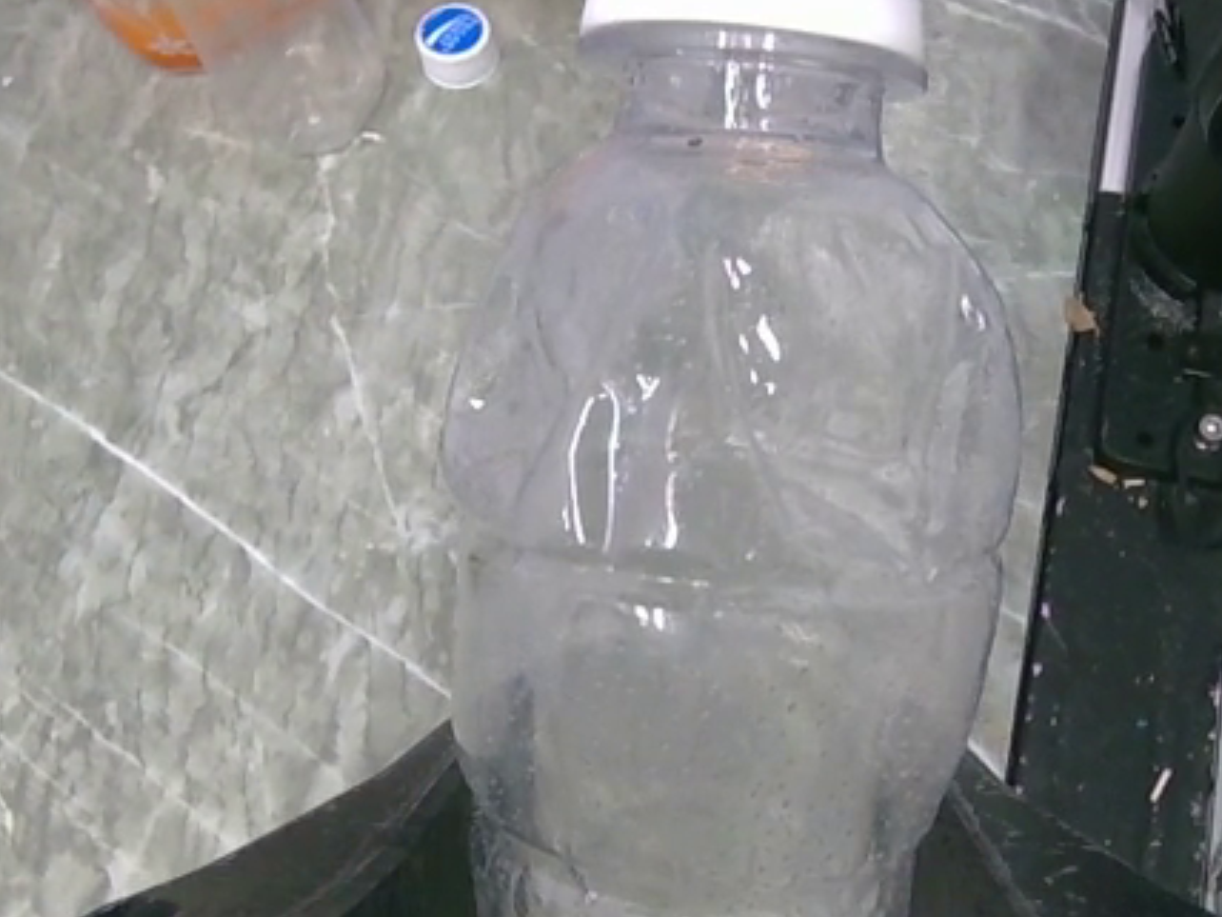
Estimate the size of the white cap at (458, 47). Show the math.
True size ≈ 3.3 cm
Opposite edges: (458, 4), (458, 87)
Size in the image = 87 - 4 = 83 px
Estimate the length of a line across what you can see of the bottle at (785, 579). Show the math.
True size ≈ 4.5 cm
Opposite edges: (461, 579), (997, 579)
Size in the image = 997 - 461 = 536 px
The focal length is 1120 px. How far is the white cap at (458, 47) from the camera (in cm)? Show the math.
Distance = focal length · true size / size in the image = 1120 · 3.3 / 83 = 44.5 cm
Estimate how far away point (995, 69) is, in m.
0.450
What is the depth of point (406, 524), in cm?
38.1
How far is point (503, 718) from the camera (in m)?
0.088
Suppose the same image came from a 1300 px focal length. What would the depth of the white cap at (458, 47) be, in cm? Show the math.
Distance = focal length · true size / size in the image = 1300 · 3.3 / 83 = 51.7 cm
